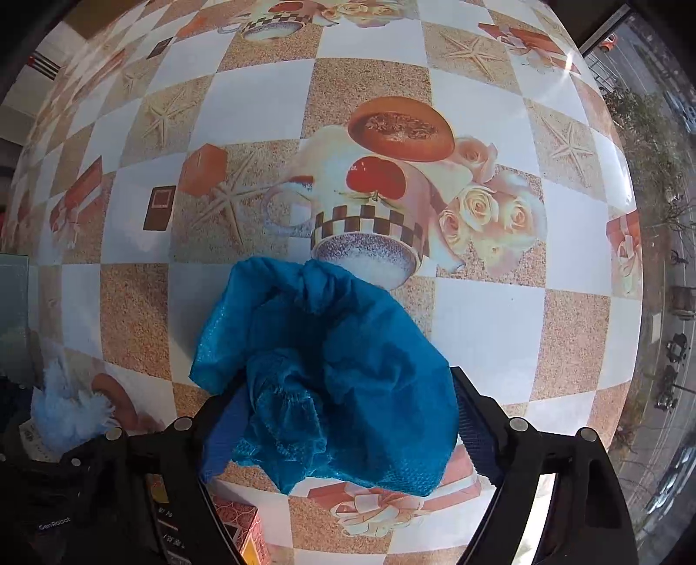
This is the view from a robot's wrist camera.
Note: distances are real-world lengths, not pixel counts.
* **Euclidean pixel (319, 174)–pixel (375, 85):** 6.3 cm
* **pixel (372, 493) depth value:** 12.1 cm
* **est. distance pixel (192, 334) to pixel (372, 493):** 12.9 cm
